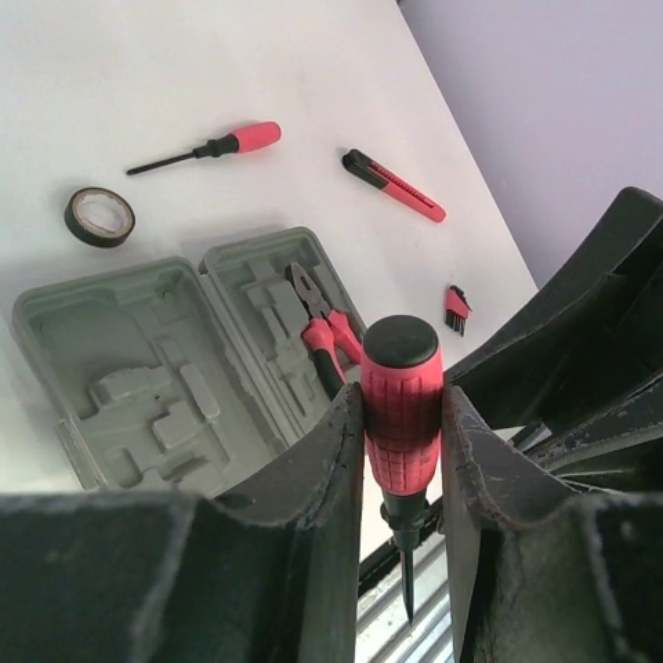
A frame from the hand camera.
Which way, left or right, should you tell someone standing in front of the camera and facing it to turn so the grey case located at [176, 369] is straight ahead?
right

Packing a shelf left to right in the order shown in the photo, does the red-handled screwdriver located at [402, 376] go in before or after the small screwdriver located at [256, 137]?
after

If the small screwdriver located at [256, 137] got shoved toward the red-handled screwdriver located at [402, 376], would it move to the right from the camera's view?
yes

